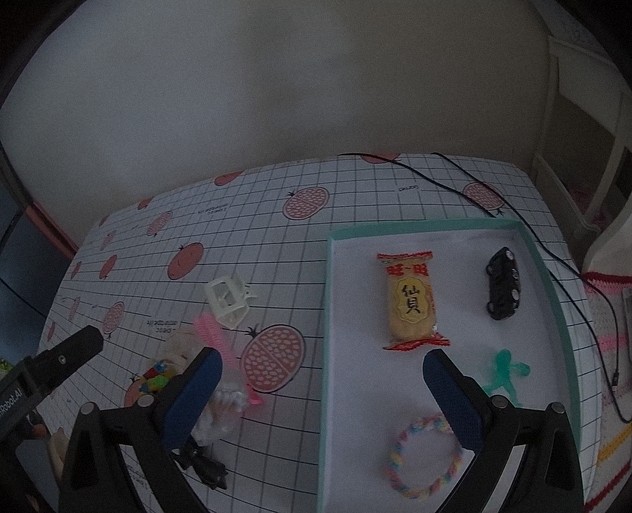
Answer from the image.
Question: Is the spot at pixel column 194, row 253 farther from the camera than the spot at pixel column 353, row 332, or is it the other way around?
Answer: The spot at pixel column 194, row 253.

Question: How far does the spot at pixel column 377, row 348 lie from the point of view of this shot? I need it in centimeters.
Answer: 20.2 centimeters.

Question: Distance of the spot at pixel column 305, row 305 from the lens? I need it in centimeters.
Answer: 24.4 centimeters.

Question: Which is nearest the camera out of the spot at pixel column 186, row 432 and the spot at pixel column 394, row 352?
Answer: The spot at pixel column 186, row 432.

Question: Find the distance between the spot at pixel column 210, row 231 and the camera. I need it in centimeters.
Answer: 34.8 centimeters.

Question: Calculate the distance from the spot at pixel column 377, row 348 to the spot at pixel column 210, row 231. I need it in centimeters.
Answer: 29.7 centimeters.

